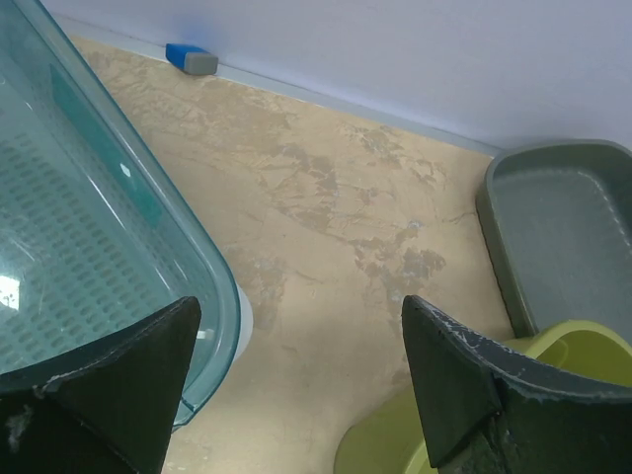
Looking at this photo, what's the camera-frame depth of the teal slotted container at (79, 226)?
36.3 centimetres, roughly.

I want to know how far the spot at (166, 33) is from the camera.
45.4 centimetres.

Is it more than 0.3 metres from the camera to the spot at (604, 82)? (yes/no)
Yes

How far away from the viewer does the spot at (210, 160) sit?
43.3 centimetres, roughly.

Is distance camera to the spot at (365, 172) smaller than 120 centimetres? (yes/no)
Yes

